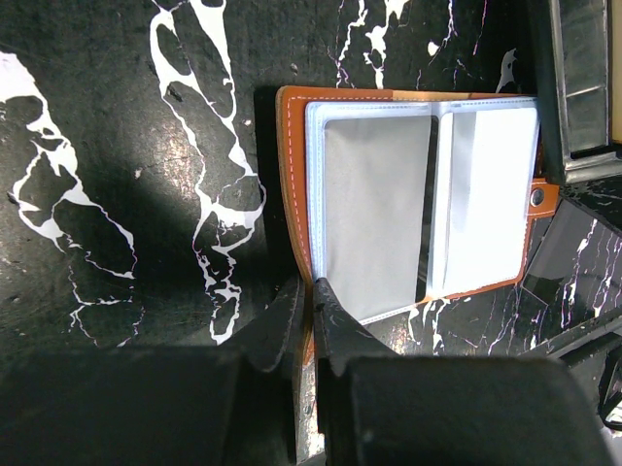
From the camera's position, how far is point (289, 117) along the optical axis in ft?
0.404

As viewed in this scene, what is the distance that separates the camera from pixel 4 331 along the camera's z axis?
4.27 inches

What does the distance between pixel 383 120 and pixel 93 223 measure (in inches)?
4.14

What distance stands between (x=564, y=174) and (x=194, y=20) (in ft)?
0.589

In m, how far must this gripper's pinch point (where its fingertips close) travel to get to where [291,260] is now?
0.013

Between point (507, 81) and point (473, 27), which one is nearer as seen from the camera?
point (473, 27)

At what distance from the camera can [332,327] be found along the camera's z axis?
0.098 m

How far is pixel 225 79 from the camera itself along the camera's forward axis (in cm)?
12.2

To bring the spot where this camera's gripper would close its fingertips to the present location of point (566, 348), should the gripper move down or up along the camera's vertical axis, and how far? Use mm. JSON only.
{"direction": "down", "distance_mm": 78}

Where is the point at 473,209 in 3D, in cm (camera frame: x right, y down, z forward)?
(7.7, -1.3, 18.0)

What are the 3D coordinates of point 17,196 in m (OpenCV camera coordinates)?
(-0.080, -0.011, 0.102)

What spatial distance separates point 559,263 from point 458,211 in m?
0.158

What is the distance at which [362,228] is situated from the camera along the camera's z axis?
15.2cm

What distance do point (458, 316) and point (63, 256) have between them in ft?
0.667

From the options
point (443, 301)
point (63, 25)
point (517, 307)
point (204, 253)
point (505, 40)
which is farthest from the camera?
point (517, 307)

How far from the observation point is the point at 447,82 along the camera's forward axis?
0.173 meters

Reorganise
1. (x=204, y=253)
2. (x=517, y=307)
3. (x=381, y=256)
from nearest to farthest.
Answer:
(x=204, y=253), (x=381, y=256), (x=517, y=307)

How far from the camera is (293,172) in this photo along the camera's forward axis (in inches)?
5.05

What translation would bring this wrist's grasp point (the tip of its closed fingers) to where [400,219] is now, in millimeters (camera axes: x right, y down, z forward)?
(39, -26, 12)

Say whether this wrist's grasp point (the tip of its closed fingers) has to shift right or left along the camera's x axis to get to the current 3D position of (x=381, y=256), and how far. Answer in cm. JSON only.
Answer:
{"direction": "right", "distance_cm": 3.1}

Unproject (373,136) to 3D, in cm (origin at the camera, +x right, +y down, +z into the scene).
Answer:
(2.3, -3.8, 14.3)

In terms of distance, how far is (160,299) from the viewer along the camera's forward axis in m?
0.130

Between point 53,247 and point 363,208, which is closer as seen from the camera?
point 53,247

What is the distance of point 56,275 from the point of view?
4.40 inches

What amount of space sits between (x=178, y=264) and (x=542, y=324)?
28.2 cm

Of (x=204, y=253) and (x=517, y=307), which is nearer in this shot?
(x=204, y=253)
